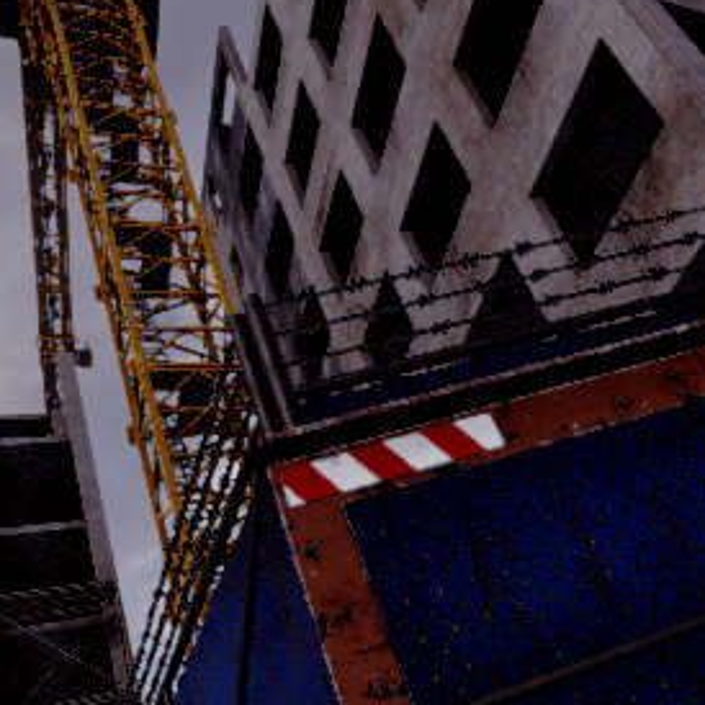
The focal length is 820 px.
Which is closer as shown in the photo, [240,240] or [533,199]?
[533,199]

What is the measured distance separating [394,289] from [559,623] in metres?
20.6

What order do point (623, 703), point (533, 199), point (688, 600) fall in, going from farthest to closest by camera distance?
point (533, 199) > point (688, 600) > point (623, 703)

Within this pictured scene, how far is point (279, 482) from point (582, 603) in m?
0.90

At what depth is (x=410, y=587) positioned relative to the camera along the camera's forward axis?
2.24 metres

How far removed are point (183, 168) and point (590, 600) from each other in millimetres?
24973

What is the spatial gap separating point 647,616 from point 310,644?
3.46ft

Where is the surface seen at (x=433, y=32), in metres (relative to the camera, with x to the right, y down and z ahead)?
(1.86, -6.41, 18.63)

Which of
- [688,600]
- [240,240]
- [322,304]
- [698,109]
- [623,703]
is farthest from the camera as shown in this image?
[240,240]

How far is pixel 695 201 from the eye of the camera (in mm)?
11299

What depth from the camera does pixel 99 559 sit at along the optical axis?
3086cm

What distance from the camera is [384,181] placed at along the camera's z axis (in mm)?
21246

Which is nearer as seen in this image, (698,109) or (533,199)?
(698,109)

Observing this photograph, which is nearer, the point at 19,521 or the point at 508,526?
the point at 508,526

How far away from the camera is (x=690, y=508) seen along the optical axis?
2350mm

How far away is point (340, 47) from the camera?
77.1ft

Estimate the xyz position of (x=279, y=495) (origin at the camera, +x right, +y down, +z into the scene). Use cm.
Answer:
(-17, 36, 209)

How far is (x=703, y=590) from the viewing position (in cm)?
217

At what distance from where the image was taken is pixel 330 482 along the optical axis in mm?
2099

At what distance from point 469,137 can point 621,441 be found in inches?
611

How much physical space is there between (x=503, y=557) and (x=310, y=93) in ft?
81.3

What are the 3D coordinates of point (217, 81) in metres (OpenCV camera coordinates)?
(-4.58, -9.74, 35.44)

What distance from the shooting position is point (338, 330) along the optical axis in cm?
2470
